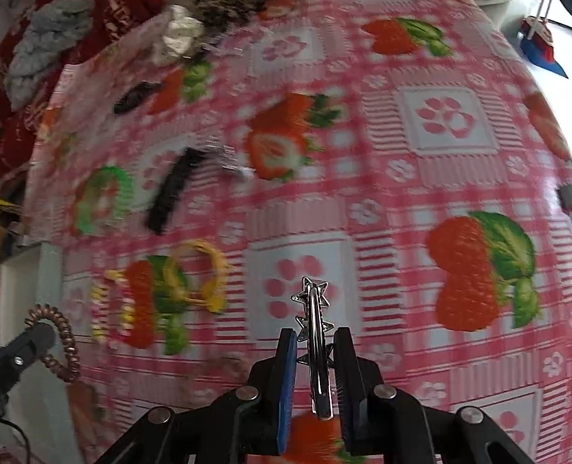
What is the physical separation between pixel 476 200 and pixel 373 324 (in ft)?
0.362

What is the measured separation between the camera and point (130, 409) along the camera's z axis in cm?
19.4

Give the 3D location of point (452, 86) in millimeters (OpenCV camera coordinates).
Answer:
(137, -131, 195)

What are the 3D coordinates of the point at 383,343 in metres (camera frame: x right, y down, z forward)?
(0.058, 0.067, 0.156)

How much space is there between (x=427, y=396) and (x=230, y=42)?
0.397 m

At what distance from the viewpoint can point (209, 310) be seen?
19.6 centimetres

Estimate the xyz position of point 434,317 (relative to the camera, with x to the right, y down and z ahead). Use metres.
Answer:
(0.090, 0.051, 0.152)

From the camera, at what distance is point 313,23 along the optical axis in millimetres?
263

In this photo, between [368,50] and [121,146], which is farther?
[121,146]

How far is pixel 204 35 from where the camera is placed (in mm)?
301

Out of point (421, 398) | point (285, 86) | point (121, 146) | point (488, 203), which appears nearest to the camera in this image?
point (421, 398)

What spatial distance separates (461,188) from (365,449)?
6.93 inches

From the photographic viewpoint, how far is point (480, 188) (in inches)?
6.53

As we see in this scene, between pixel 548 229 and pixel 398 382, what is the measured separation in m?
0.155

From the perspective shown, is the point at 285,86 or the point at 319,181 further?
the point at 285,86

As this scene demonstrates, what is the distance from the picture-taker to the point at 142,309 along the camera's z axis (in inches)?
8.44

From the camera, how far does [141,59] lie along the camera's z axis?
0.358m

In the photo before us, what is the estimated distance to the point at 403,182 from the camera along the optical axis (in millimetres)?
182

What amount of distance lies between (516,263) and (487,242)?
0.026m

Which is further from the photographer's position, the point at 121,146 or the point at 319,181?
the point at 121,146

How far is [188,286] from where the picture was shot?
20.7 centimetres

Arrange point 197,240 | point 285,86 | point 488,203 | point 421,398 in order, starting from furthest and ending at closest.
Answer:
point 285,86
point 197,240
point 488,203
point 421,398

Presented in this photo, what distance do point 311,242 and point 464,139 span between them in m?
0.141
